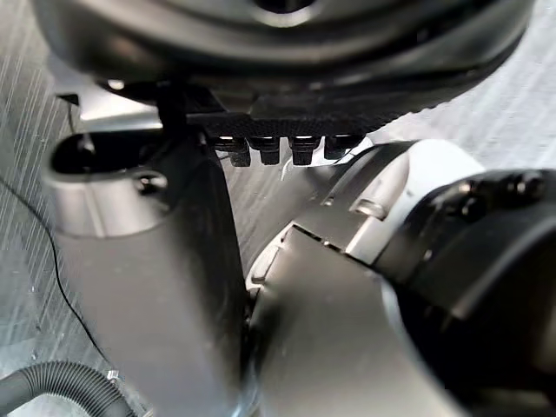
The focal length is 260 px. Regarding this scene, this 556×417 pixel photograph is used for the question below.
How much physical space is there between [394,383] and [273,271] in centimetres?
4.6

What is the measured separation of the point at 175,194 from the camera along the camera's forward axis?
0.04m

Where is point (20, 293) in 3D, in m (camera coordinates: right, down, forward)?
(-0.832, 0.260, 0.835)

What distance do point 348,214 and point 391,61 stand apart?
0.109 feet

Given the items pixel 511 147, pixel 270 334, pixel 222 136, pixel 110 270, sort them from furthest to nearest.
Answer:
pixel 511 147 → pixel 222 136 → pixel 270 334 → pixel 110 270

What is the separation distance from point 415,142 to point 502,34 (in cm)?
2.5

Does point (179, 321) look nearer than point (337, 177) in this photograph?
Yes

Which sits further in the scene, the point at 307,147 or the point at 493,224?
the point at 307,147

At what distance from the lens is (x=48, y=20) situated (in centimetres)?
3.9

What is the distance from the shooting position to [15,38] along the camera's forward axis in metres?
0.67

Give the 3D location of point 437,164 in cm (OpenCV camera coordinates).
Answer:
(3.6, -1.1, 6.1)

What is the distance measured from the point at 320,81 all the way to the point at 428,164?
3.3 cm

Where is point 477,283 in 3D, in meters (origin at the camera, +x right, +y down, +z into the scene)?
(0.044, 0.016, 0.059)

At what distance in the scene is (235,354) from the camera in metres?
0.06

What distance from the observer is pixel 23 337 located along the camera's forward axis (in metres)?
0.87

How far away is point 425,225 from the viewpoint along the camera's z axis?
5.4cm

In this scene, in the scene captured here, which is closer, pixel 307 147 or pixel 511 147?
pixel 307 147

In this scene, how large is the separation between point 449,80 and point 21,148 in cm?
102.4

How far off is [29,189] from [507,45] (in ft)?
3.40

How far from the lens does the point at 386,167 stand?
63 millimetres

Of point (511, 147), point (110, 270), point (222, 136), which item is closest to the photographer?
point (110, 270)

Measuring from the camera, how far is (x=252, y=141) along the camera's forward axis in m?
0.12

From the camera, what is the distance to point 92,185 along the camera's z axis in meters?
0.04
